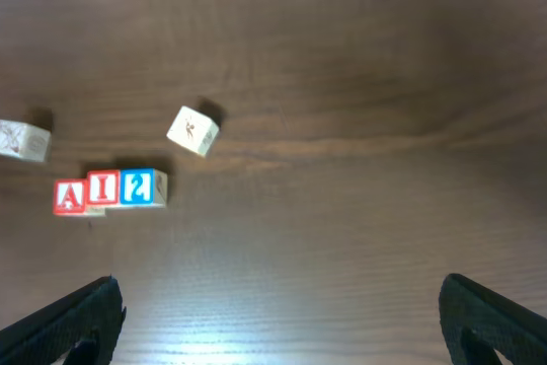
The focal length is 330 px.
Q: Please work out how wide the red-edged block near 103,181 is. In metres, please. No need to be exact.
A: 0.03 metres.
